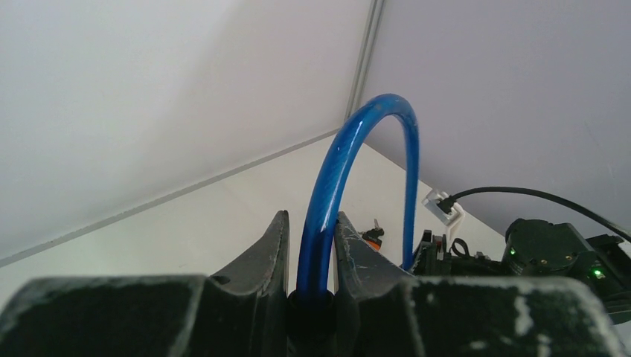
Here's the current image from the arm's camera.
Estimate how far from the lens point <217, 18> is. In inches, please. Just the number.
24
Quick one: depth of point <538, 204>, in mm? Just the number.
776
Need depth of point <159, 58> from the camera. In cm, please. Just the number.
57
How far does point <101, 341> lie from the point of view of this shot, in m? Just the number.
0.03
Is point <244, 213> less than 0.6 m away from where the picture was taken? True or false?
false
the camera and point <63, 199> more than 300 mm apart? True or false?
true
